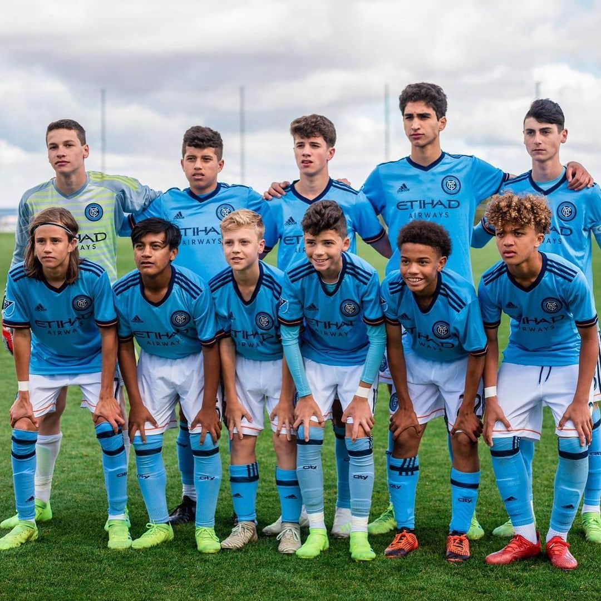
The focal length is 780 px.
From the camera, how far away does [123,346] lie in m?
4.25

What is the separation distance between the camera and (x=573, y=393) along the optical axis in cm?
392

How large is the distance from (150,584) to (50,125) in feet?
8.96

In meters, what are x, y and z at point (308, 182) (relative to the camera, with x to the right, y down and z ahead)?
(0.04, -0.68, 4.48)

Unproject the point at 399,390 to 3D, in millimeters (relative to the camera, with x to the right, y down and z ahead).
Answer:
(520, 473, 4090)

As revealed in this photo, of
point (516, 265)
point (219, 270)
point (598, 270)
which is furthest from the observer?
point (598, 270)

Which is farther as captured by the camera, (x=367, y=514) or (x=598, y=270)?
(x=598, y=270)

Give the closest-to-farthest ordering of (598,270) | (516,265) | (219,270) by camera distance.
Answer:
(516,265), (219,270), (598,270)

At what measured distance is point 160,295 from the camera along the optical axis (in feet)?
13.6

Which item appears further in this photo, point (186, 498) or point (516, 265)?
point (186, 498)

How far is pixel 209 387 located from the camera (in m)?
4.18

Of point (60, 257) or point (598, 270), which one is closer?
point (60, 257)

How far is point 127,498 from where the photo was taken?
488 centimetres

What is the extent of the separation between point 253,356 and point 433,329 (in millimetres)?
998

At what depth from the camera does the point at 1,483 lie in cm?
536

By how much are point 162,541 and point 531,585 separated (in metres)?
1.94

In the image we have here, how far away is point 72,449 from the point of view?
6391 mm

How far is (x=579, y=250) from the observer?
4.36 metres

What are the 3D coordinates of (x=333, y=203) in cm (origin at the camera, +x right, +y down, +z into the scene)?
(17, -49, 396)

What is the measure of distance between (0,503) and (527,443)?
326 centimetres

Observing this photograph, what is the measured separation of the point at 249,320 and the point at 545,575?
1.94 meters

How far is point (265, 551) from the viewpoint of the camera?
13.5 feet

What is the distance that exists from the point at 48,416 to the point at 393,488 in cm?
209
